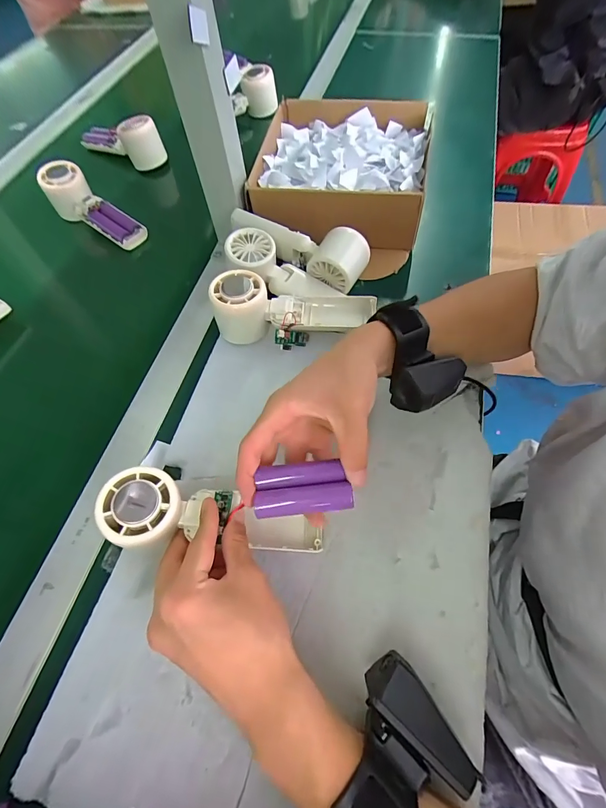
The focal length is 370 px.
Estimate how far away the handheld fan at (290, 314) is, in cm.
37.2
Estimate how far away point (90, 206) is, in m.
0.49
